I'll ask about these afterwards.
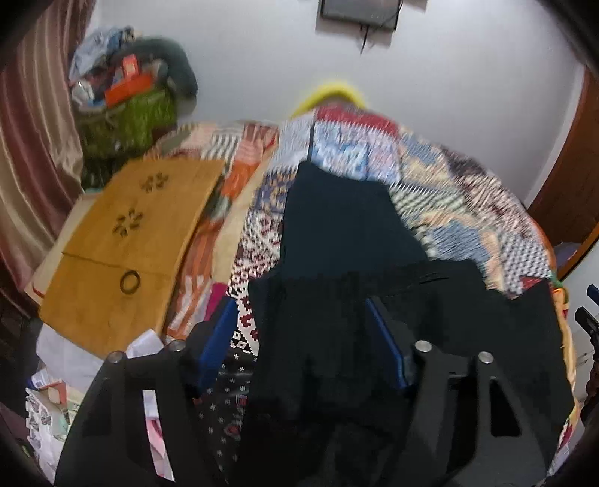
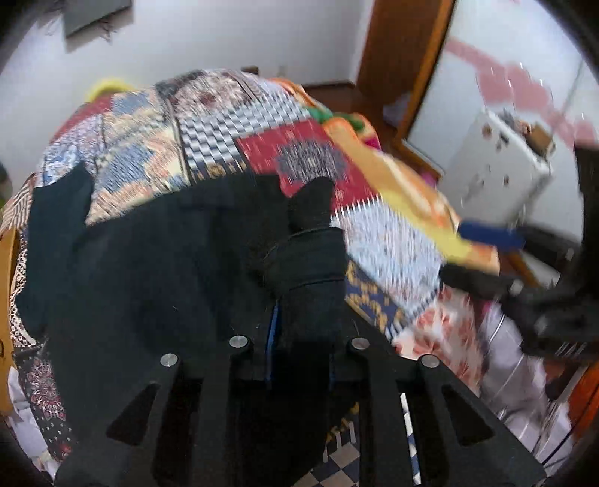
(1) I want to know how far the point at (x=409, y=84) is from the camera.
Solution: The depth is 1409 millimeters.
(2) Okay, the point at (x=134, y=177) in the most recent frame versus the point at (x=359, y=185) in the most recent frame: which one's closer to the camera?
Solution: That would be the point at (x=134, y=177) in the most recent frame.
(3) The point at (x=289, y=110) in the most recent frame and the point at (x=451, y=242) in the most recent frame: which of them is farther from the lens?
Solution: I'd go with the point at (x=289, y=110) in the most recent frame.
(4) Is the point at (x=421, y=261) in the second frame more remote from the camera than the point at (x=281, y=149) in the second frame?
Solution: nope
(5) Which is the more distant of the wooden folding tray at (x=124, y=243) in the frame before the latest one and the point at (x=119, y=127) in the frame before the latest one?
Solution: The more distant is the point at (x=119, y=127) in the frame before the latest one.
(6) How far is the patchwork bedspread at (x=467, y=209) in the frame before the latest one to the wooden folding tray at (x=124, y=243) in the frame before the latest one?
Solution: They're about 673 millimeters apart.
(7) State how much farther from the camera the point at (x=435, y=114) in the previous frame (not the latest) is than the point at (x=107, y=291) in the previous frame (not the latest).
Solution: By about 818 millimeters.
